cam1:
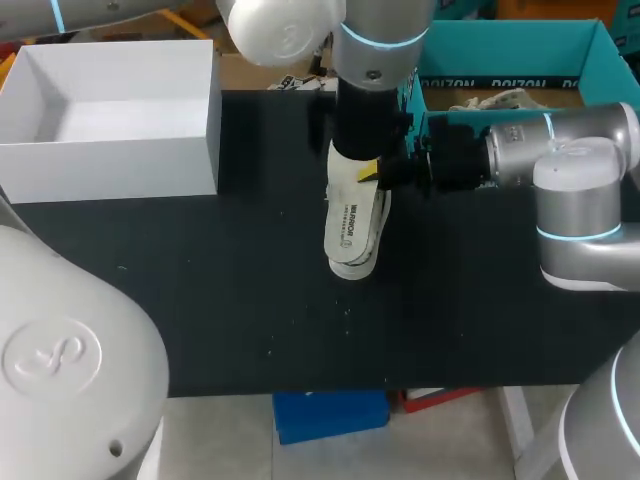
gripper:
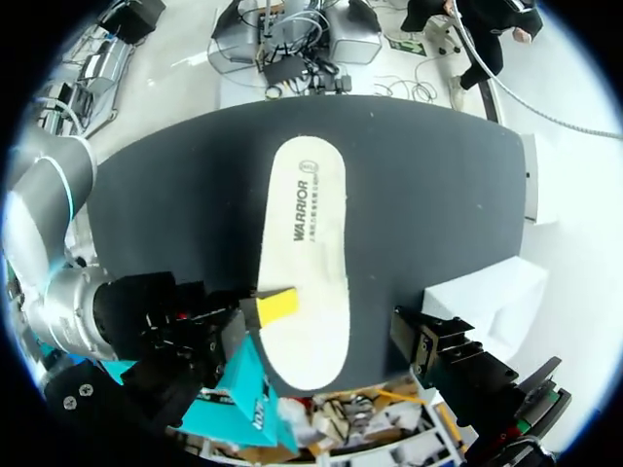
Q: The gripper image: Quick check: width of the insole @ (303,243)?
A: Approx. 7.1 centimetres.
